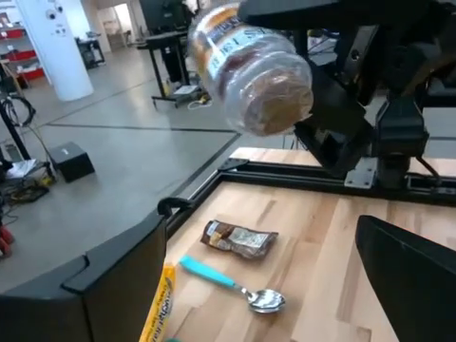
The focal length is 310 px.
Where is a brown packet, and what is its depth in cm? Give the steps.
Location: (227, 237)
Edge pixels: (203, 233), (270, 247)
Size in pixels = √((270 - 203)² + (247 - 233)²) = 68 px
Physical size ≈ 11.7 cm
Depth = focal length × physical size / size in pixels = 310 × 11.7 / 68 = 53.3 cm
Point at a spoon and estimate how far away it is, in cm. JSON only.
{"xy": [265, 300], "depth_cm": 41.0}
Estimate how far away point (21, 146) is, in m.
2.693
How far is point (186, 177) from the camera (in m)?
2.536
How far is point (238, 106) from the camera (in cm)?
11.7
